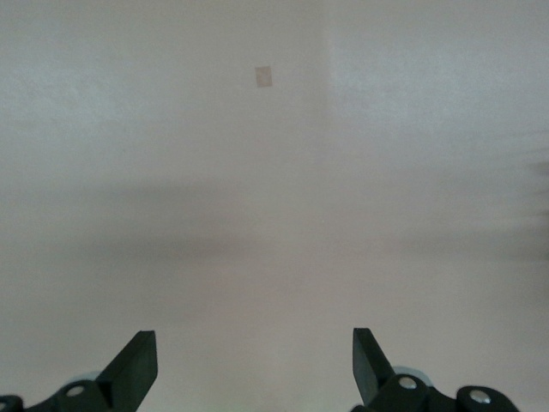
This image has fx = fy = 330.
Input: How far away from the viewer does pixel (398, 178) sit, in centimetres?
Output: 53.6
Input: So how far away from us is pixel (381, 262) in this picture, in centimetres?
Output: 56.8
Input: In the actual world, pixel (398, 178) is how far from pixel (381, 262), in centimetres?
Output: 14.4
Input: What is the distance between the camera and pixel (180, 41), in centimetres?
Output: 49.5
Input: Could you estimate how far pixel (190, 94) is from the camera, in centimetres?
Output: 51.2
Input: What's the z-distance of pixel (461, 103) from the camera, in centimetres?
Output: 50.8
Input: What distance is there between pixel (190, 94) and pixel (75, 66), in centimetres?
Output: 17.9
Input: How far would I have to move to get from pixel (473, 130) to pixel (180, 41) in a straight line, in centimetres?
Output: 47.0
